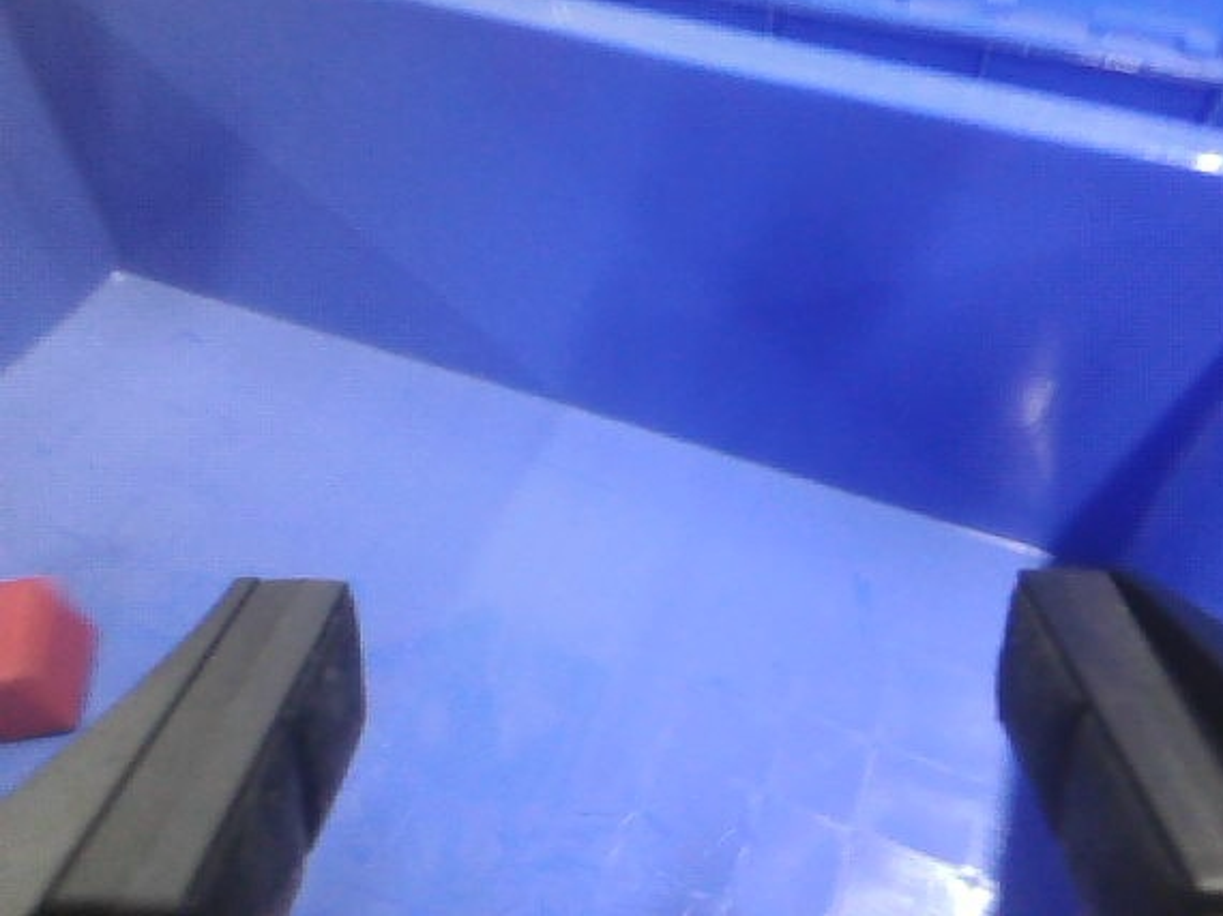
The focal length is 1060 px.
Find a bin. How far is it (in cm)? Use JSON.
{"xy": [679, 363], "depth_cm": 40.1}
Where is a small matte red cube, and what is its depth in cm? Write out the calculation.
Pixel: (46, 636)
Edges: (48, 578), (48, 734)
Span in pixels = 734 - 578 = 156 px
Actual span ≈ 4.8 cm
Depth = focal length * actual span / span in pixels = 1060 * 4.8 / 156 = 32.6 cm
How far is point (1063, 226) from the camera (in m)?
0.309
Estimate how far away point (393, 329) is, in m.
0.450
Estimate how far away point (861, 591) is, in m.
0.387
